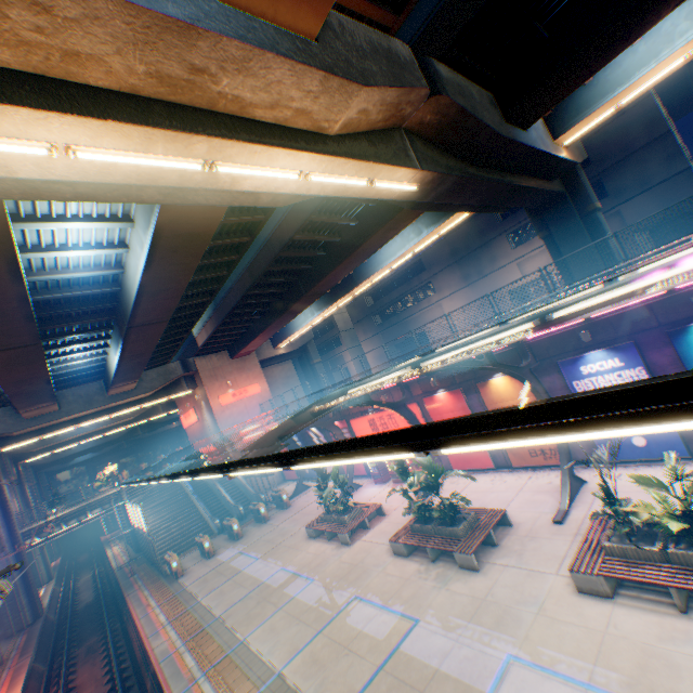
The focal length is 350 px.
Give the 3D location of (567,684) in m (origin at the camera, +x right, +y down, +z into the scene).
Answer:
(4.34, 6.63, 6.79)

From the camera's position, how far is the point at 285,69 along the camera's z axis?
21.6 ft

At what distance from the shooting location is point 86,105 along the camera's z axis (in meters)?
5.40

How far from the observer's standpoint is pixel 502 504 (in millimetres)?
14305

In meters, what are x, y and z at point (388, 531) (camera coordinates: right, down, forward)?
(1.93, 8.55, 16.05)

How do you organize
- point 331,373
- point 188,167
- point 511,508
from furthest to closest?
1. point 331,373
2. point 511,508
3. point 188,167

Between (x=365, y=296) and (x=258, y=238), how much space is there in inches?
1197

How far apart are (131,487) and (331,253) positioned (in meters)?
28.2

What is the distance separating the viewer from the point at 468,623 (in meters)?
9.18

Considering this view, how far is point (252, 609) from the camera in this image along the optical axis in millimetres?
14195

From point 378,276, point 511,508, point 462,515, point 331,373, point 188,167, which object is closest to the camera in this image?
point 188,167

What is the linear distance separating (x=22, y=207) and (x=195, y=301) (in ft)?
38.3

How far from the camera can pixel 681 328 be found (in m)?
11.3

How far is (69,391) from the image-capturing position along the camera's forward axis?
28.5 meters

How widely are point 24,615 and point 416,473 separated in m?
29.4

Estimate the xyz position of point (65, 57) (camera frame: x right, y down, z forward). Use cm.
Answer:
(-409, -420, 505)

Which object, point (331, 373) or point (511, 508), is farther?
point (331, 373)

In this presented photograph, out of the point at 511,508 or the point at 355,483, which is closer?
the point at 511,508

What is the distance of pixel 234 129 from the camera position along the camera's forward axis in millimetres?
7027

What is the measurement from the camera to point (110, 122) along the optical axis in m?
5.58

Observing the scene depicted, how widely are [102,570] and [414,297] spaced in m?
46.1

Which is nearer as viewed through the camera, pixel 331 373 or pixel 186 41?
pixel 186 41

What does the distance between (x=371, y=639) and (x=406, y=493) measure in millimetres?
4953
